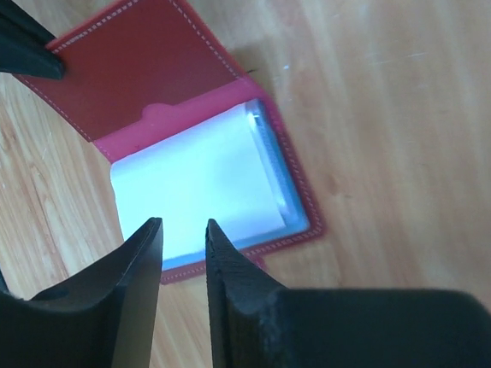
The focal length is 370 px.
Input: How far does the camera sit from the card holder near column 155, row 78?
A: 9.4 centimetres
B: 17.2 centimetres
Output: B
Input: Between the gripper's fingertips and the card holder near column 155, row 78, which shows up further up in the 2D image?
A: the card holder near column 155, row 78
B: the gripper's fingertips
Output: A
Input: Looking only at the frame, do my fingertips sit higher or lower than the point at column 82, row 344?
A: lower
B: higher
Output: B
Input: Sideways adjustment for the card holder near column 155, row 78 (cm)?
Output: 1.3 centimetres left.
